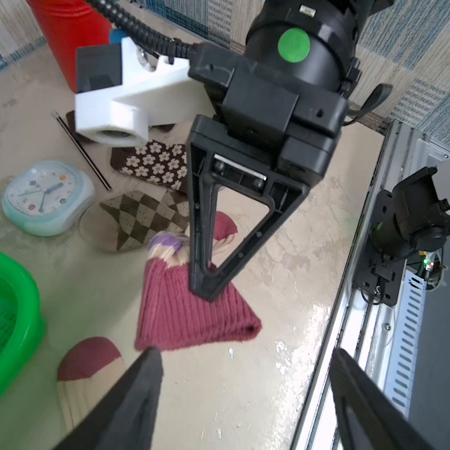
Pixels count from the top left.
(1) If the two were slid sideways, each keeping its distance from the camera, until they overlapped in the picture, which of the thin pencil at (81,150) or the held cuff at (192,316) would be partly hidden?
Solution: the thin pencil
(2) If this photo were printed as a transparency, would the thin pencil at (81,150) appear on the right or left when viewed face-up?
Solution: left
(3) Would sliding the thin pencil at (81,150) a little rightward in the image bring it nearer to the held cuff at (192,316)?
Solution: yes
(4) If depth is the z coordinate along the optical axis, pointing away from the lens, is the depth of the held cuff at (192,316) lower than that of the thin pencil at (81,150)?
Solution: yes
